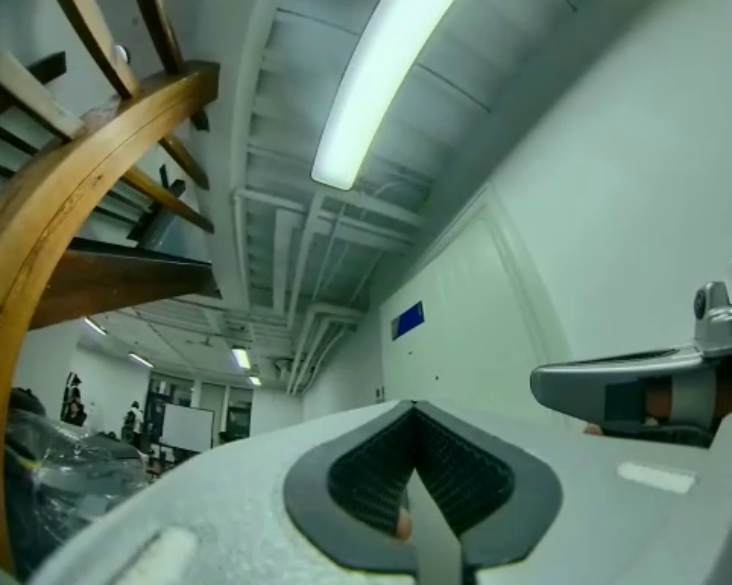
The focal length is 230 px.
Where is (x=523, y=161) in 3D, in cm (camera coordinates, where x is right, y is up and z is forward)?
(54.9, 48.1, 63.4)

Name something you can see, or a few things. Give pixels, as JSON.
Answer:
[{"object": "long ceiling strip light", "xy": [392, 43]}]

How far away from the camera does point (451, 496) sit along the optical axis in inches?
2.72

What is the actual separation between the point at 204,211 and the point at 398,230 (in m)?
1.118

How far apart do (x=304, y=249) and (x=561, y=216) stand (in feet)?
4.108

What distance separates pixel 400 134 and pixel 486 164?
0.460 meters

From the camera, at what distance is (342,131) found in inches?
29.30

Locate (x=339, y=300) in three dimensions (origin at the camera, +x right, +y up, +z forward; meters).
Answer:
(-0.233, -0.066, 2.007)

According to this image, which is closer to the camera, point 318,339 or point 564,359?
point 564,359

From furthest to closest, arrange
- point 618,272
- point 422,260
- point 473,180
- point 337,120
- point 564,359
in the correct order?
point 422,260, point 473,180, point 337,120, point 564,359, point 618,272

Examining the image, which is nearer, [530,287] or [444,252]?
[530,287]

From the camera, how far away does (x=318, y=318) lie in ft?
6.985

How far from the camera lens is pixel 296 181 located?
48.80 inches

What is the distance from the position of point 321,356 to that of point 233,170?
2.367 meters

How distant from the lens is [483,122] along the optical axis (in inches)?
34.10

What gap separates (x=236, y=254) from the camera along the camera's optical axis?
1.458 meters

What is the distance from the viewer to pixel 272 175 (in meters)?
1.203

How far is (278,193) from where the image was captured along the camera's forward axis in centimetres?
130.8
